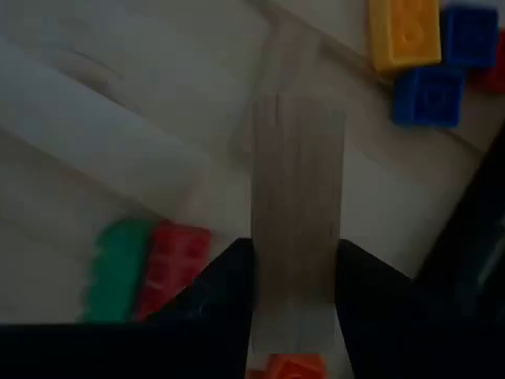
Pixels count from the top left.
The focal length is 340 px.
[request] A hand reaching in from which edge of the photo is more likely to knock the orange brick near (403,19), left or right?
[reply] right
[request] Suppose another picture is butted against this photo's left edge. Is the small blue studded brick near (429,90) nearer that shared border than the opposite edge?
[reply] no
